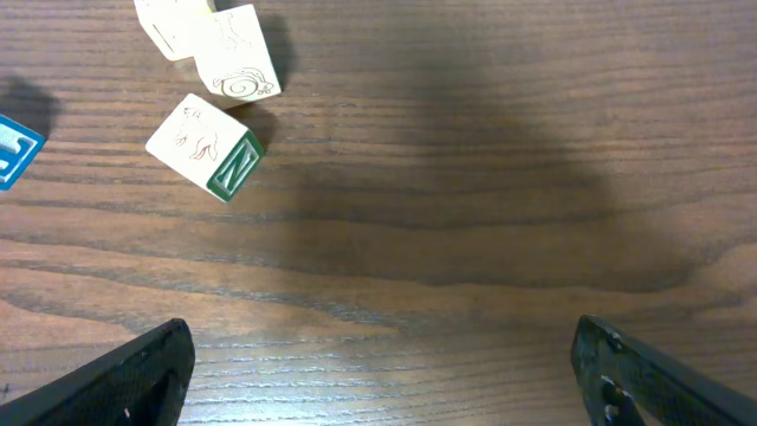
How much farther forward along the gripper's axis is the pale block located at (232, 58) than the fingertips?
10.3 cm
Is the gripper more to the left than the pale block located at (232, 58) is?
nope
In this wrist-cam shot, is the green block located at (238, 166) right of the fingers?
nope
do i go right to grab the blue-topped block located at (21, 142)?
nope
